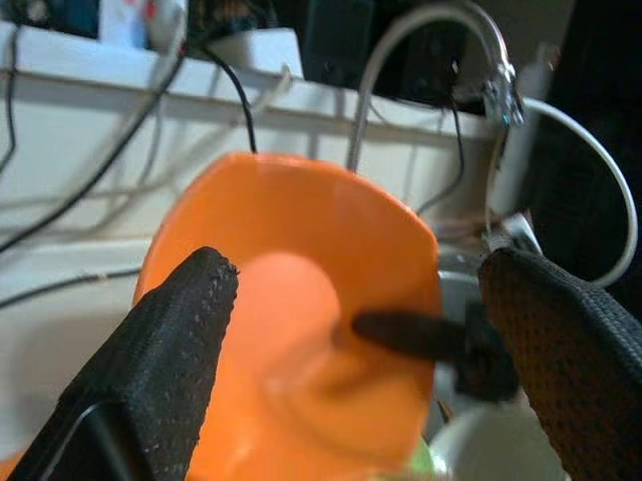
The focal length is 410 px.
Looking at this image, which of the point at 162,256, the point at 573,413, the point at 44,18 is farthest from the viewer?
the point at 44,18

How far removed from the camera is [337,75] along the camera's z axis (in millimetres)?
598

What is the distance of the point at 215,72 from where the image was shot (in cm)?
43.5

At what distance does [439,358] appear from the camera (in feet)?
0.860

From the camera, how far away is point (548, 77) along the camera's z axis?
1.866 ft

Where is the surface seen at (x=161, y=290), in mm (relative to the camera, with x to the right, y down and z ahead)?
(-32, 9, 78)

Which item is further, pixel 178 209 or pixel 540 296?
pixel 178 209

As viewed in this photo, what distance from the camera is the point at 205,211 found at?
207mm

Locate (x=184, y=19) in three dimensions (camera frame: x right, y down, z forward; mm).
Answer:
(-141, -229, 405)

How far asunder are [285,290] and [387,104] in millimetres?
393

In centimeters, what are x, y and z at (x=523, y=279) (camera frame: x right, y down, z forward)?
(4.1, 0.7, 8.4)

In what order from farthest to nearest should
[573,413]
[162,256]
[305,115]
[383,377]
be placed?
[305,115]
[383,377]
[162,256]
[573,413]

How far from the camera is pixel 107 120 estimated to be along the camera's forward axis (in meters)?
0.419

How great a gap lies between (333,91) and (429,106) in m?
0.185

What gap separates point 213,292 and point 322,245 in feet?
0.630

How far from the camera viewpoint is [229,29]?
0.448 metres

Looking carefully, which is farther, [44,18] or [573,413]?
[44,18]

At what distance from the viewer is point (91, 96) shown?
40.4cm

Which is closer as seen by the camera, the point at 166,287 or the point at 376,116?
the point at 166,287

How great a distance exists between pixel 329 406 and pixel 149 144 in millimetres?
348

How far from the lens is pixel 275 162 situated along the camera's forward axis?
0.744 feet

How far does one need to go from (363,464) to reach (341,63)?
21.15 inches

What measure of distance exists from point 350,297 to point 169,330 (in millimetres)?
224
